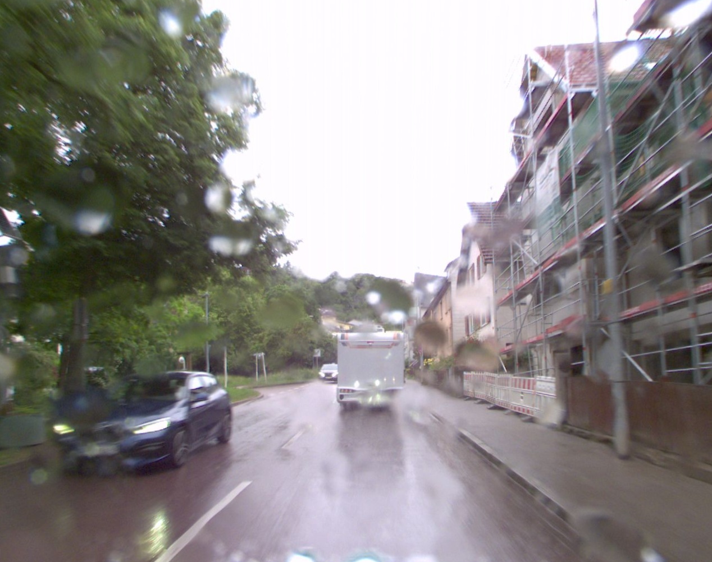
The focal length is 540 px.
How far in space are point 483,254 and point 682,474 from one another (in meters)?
21.9

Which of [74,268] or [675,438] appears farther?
[74,268]

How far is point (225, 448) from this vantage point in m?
9.46

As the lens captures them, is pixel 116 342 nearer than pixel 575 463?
No

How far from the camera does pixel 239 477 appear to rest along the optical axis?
7151mm

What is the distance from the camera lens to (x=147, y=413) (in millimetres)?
7792

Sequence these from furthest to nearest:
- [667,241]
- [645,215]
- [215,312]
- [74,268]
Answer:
[215,312], [667,241], [74,268], [645,215]

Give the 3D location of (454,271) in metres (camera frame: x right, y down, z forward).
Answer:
(7.16, -0.55, 41.12)

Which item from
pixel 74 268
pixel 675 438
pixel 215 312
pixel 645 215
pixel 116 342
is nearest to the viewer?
pixel 675 438

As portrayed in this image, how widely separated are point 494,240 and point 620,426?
54.6ft

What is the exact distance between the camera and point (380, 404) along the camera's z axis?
679 inches

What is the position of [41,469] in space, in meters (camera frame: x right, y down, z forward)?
(-4.68, 2.75, 7.56)

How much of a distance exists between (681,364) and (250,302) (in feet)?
161

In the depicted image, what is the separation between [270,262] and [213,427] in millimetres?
8490

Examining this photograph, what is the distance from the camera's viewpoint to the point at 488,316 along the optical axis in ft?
91.8

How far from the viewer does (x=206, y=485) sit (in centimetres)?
658

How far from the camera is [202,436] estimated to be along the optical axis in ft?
29.2

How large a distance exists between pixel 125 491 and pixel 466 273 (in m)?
29.7

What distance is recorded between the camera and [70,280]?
51.4 feet

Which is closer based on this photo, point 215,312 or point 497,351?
point 497,351

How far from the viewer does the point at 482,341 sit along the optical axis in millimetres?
27190

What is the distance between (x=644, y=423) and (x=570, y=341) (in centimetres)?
1261

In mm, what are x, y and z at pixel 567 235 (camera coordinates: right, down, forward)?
(6582, -1313, 17762)
